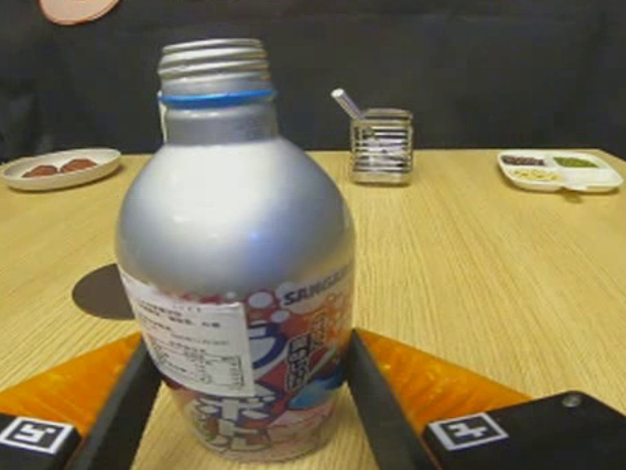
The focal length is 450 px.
Could you check if the silver bottle seen at x=234, y=247 is closer to the camera than 0.06 metres? Write 1 for yes and 0 for no.
Answer: 0
What distance is the spot at pixel x=163, y=161 from the camera at? Answer in m.
Answer: 0.109 metres
What distance is the wooden table seen at x=555, y=288 from the camera at? Answer in m.
Answer: 0.298 metres
How far from the camera would you say the white divided dish seen at x=559, y=169 is? Answer in m.
Answer: 0.537 metres
